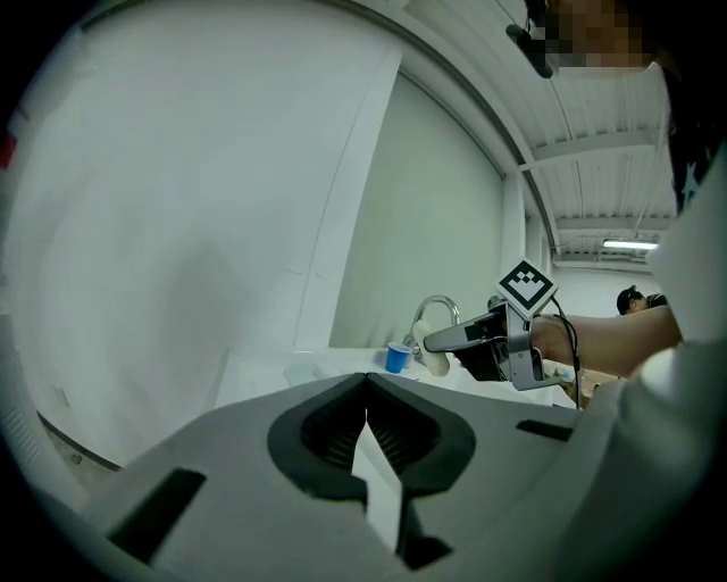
<question>does the spot at pixel (377, 352) sit closer to the lens than the spot at pixel (366, 284) does
Return a boolean.</question>
<answer>true</answer>
<question>Calculate the distance from the spot at pixel (510, 290) to the spot at pixel (425, 302). Give it in m.</question>
<answer>around 0.355 m</answer>
<question>Compute the depth of the spot at pixel (422, 239) in camera coordinates. Give it in m.</question>
<answer>around 0.803 m</answer>
<question>What's the range from the camera to the spot at pixel (386, 225), in m?</question>
<answer>around 0.700 m</answer>
